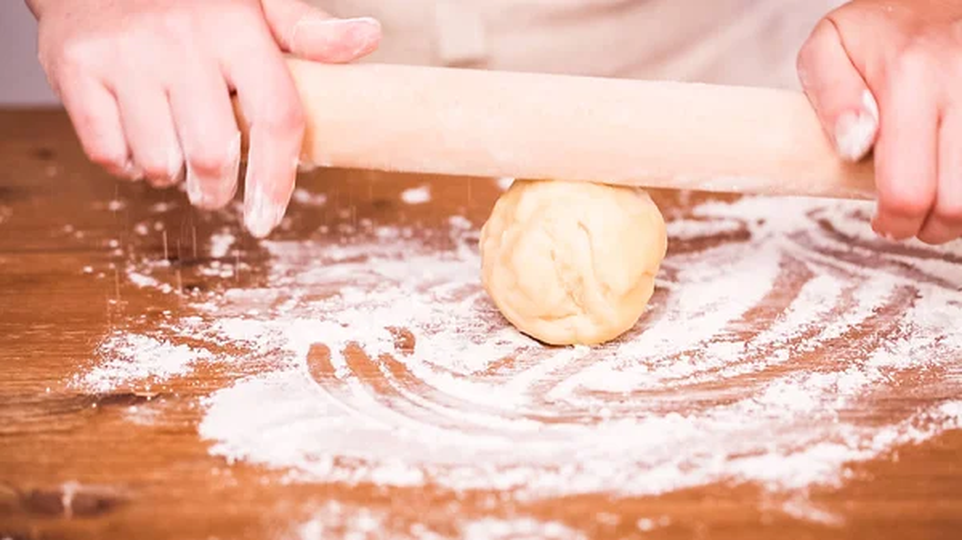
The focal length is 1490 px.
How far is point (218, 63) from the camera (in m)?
0.63
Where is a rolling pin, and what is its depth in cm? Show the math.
Location: (569, 132)
Endpoints: (238, 112), (868, 161)
Span in the image = sqrt((868 - 238)^2 + (161 - 112)^2) = 632 px
Real span: about 27.0 cm
Depth = focal length * real span / span in the image = 1490 * 27.0 / 632 = 63.7 cm
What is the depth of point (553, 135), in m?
0.63
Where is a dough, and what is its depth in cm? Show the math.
Location: (573, 258)
Endpoints: (481, 263), (664, 253)
Span in the image = sqrt((664 - 481)^2 + (263 - 253)^2) = 183 px
Real span: about 8.0 cm
Depth = focal length * real span / span in the image = 1490 * 8.0 / 183 = 65.1 cm
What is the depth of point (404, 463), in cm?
56.6
